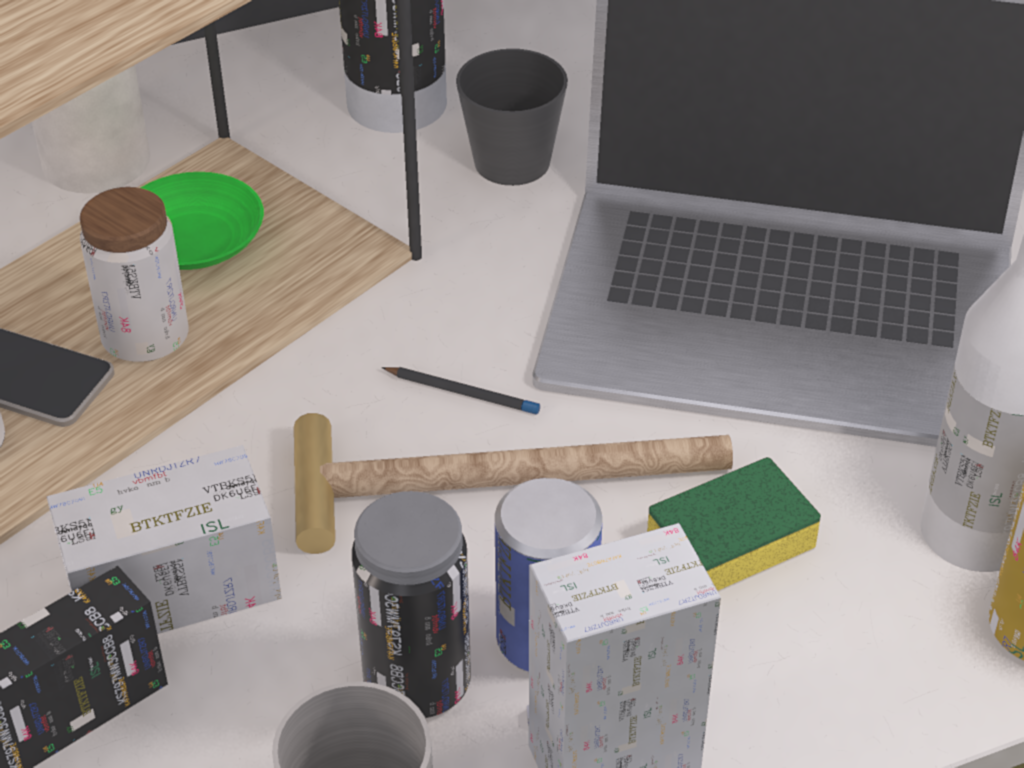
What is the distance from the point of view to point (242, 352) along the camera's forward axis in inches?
56.13

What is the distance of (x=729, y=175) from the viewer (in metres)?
1.522

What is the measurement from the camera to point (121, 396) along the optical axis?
1392mm

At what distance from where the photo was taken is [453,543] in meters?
1.105

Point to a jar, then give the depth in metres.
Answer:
(413,599), 1.105 metres

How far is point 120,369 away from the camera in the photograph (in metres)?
1.413

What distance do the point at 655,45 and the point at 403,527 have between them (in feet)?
1.737

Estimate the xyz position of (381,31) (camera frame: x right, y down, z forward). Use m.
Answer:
(-0.108, -0.291, 1.563)

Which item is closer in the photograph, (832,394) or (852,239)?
(832,394)

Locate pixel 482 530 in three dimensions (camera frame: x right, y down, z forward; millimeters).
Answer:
(-20, 101, 1307)

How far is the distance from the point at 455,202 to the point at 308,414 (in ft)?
0.958

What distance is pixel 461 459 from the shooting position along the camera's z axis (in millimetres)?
1320

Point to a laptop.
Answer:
(790,208)

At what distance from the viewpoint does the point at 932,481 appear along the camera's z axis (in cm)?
127.0

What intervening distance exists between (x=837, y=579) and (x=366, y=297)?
439 mm

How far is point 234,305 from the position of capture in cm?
146.4

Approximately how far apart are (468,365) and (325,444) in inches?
5.72

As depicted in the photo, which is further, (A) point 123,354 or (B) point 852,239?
(B) point 852,239
